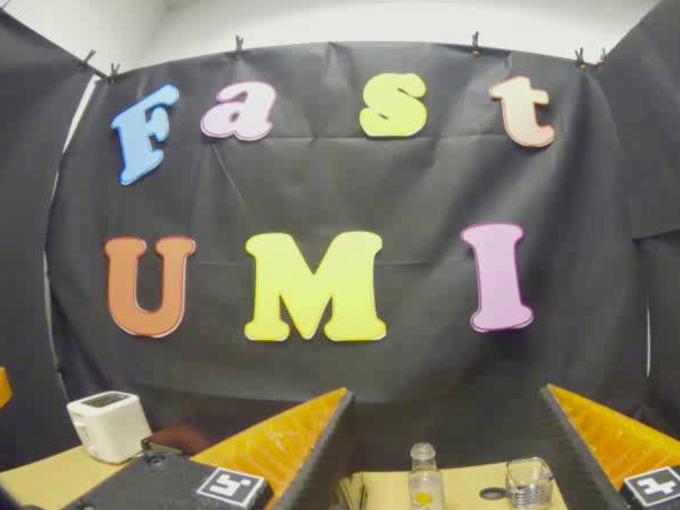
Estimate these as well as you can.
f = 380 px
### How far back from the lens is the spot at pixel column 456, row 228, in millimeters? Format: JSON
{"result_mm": 904}

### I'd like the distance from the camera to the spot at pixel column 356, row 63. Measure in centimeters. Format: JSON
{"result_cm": 101.6}

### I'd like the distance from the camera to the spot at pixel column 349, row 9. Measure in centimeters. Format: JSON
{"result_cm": 113.4}

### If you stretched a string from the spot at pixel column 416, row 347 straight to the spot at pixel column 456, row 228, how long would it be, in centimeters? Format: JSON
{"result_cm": 36.0}

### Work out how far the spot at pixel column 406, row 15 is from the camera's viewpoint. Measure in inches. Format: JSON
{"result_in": 45.1}

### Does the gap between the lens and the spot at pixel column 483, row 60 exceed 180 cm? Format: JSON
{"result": false}

